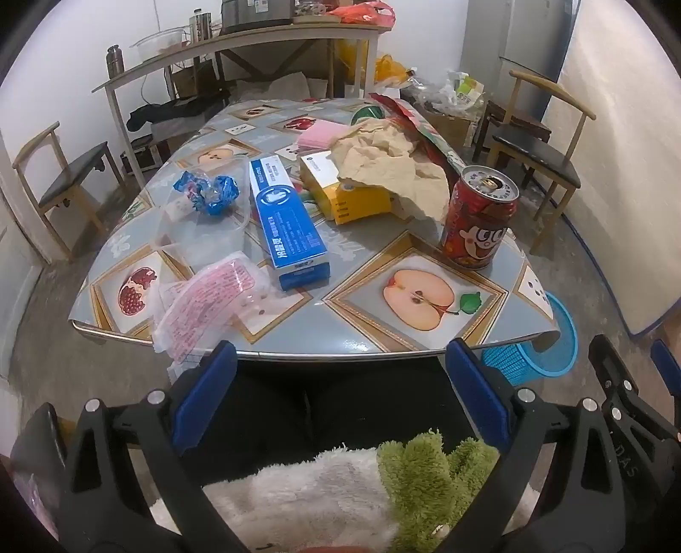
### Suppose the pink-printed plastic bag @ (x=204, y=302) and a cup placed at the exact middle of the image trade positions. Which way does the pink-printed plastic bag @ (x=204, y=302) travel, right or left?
right

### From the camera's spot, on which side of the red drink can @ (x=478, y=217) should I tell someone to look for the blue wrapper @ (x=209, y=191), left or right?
left

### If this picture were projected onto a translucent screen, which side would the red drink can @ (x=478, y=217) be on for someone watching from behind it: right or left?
left

